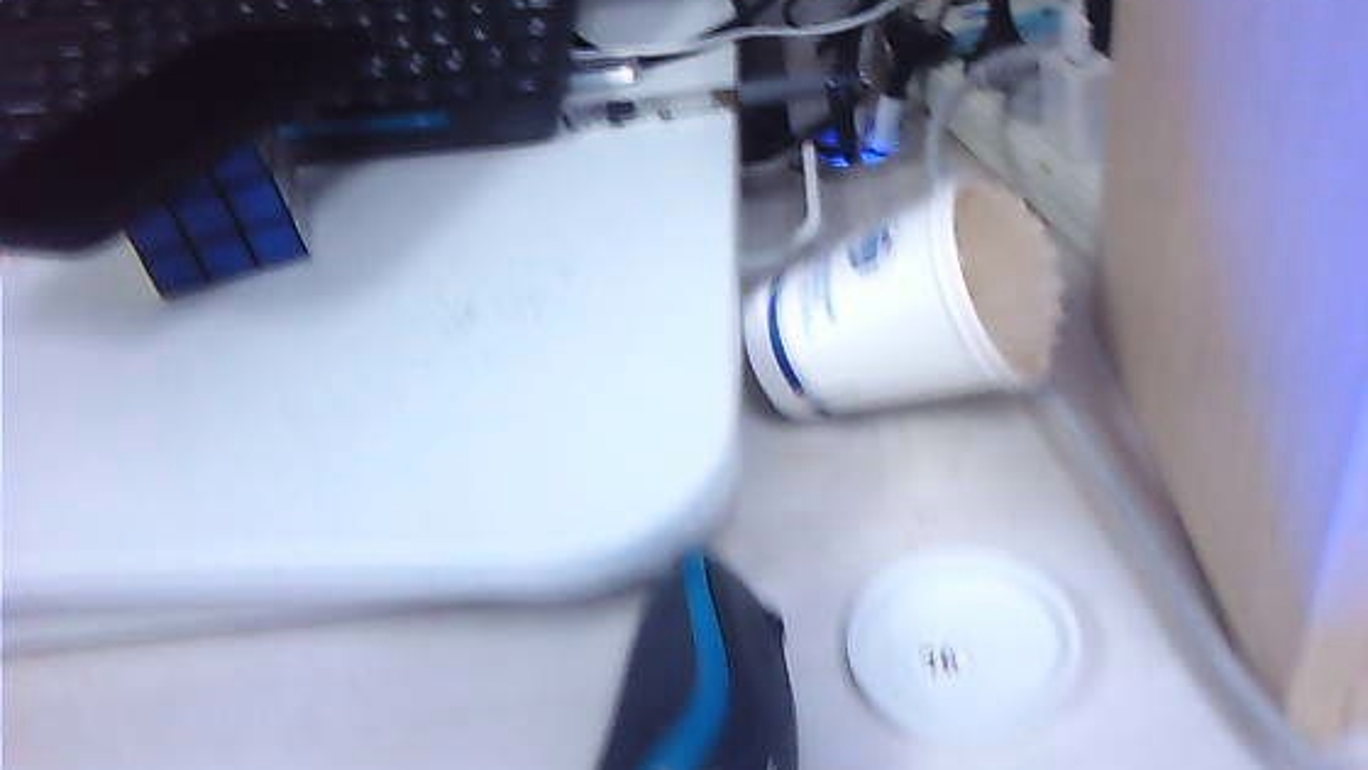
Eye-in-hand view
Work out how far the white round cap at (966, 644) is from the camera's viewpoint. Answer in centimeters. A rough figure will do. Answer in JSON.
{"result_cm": 34}

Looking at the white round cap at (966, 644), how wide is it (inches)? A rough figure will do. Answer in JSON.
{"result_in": 3}

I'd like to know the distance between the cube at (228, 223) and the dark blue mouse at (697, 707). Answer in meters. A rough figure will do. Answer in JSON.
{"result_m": 0.29}

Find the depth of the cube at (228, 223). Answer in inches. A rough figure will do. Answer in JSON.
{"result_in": 17}

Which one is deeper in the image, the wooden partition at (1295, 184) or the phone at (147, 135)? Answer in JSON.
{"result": "phone"}

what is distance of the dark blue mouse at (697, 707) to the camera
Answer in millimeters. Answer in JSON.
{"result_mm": 273}

